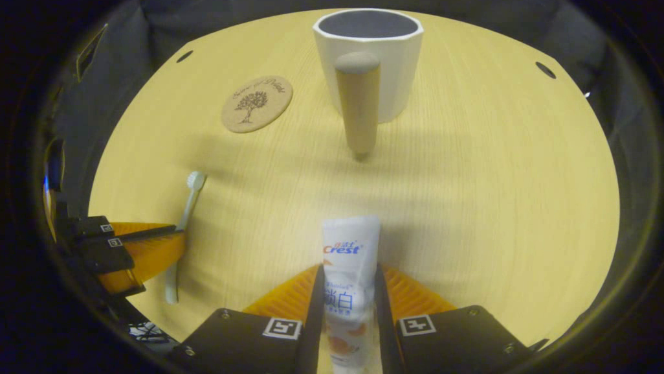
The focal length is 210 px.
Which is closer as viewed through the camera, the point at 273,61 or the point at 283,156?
the point at 283,156

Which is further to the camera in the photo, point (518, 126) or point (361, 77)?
point (518, 126)

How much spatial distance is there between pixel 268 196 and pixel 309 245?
5.8 centimetres

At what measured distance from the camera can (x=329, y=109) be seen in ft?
0.627

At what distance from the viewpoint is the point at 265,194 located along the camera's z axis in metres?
0.174

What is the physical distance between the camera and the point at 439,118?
0.541ft

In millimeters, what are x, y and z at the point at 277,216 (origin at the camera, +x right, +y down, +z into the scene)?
(-45, 28, 165)

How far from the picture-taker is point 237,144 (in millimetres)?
196

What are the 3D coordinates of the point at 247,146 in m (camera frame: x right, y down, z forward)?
(-0.085, -0.044, 0.193)

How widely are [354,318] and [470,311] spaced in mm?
79

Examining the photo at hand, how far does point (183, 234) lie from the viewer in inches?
6.61

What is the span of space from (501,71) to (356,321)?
1.201 ft

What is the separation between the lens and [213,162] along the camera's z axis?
0.195 meters

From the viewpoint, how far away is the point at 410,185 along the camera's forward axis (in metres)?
0.153

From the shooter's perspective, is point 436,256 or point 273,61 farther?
point 273,61

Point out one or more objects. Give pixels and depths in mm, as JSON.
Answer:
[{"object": "toothbrush", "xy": [195, 182], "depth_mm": 185}, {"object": "wooden handle", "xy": [357, 104], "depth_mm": 97}, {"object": "white cup", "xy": [367, 62], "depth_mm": 76}, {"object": "white toothpaste tube", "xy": [349, 263], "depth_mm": 122}]

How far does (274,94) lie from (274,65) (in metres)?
0.076

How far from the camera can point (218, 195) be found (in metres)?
0.182
